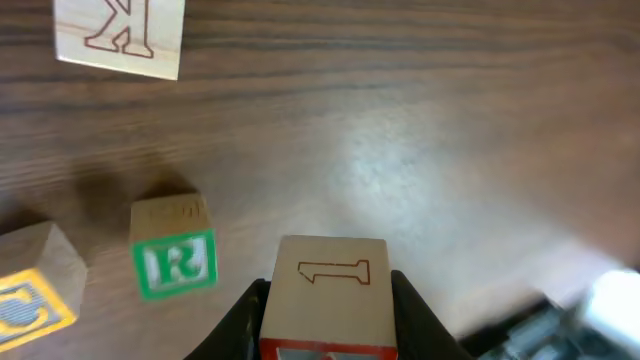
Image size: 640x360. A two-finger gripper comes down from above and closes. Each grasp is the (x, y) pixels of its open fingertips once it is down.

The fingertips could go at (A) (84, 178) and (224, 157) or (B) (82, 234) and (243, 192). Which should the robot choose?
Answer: B

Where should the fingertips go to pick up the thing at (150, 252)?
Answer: [[106, 246], [230, 221]]

